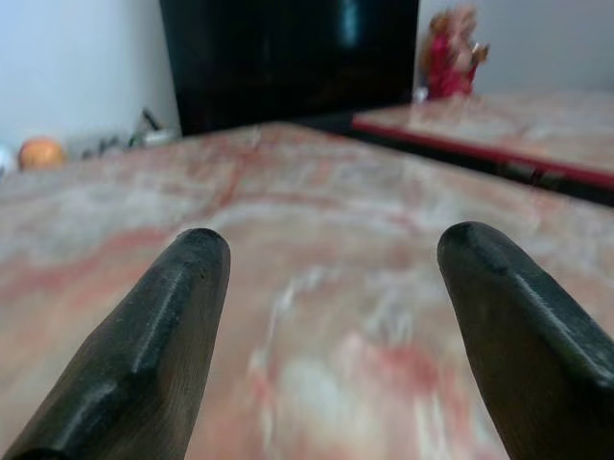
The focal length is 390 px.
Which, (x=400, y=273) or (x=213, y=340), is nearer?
(x=213, y=340)

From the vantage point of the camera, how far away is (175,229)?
386 millimetres

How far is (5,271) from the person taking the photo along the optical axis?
1.069 ft

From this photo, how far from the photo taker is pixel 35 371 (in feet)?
0.74

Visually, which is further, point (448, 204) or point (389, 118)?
point (389, 118)

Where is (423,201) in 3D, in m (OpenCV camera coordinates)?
(0.128, -0.029, 0.427)

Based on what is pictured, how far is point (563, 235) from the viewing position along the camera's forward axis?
0.35 meters

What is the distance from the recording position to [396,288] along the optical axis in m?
0.28

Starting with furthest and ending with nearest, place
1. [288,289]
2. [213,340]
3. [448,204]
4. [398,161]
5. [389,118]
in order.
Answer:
[389,118] → [398,161] → [448,204] → [288,289] → [213,340]

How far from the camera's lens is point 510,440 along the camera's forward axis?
0.241ft

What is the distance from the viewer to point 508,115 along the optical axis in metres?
0.90

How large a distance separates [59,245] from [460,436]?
36.9 cm

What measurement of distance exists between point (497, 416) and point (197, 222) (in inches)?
14.07

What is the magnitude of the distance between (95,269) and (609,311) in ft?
1.28

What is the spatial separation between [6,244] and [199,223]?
183 mm

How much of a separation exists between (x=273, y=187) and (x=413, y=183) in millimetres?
174

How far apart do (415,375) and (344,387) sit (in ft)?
0.13

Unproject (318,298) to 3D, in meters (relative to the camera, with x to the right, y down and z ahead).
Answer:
(0.008, 0.051, 0.278)

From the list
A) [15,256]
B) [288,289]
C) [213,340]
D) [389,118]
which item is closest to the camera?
[213,340]

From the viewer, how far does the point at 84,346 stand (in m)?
0.06

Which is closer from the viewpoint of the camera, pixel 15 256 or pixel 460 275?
pixel 460 275

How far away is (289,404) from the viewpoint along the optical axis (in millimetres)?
199

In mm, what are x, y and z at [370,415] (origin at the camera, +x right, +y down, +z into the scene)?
(31, 94, 192)
